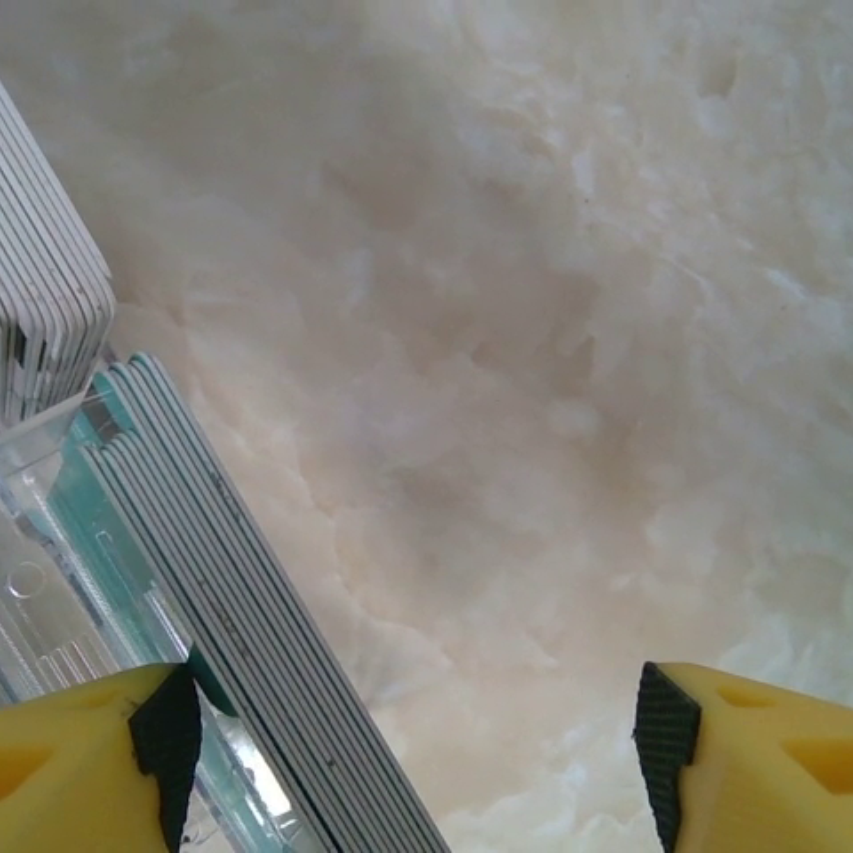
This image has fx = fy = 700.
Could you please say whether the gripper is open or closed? It is open
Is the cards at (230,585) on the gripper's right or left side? From the hand's current position, the cards at (230,585) is to the left.
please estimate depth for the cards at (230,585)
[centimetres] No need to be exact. The cards at (230,585) lies at roughly 9 cm from the camera.
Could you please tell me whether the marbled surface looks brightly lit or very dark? Fairly brightly lit
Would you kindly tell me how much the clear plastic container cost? I'm sorry, but the photo can't show what the container cost.
